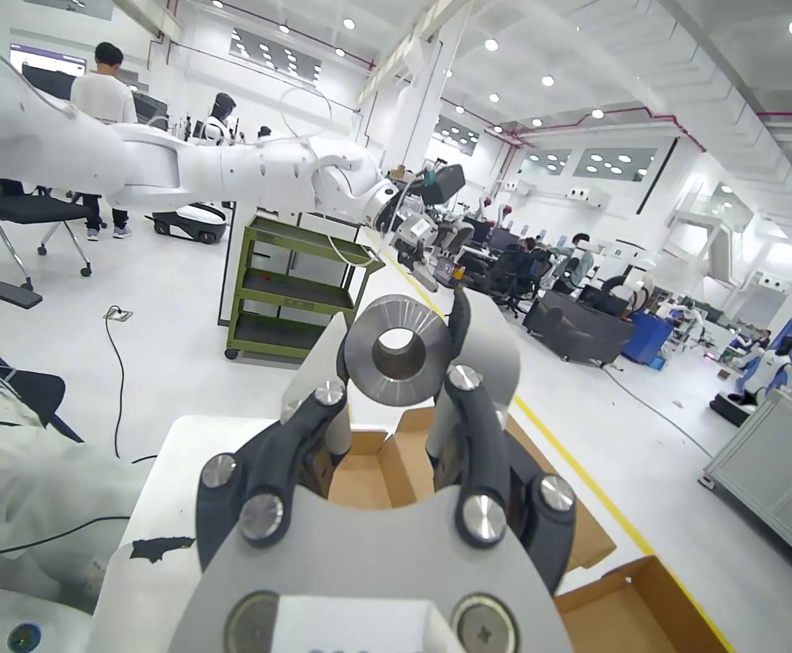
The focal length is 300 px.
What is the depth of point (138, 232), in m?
2.653
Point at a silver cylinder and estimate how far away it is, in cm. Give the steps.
Location: (408, 375)
Endpoints: (379, 403), (415, 300)
Size in the image = sqrt((415 - 379)^2 + (403 - 300)^2) = 109 px
Physical size ≈ 4.0 cm
Depth = focal length * physical size / size in the image = 300 * 4.0 / 109 = 11.0 cm
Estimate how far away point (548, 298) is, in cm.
305.7
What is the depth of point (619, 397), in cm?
262.4
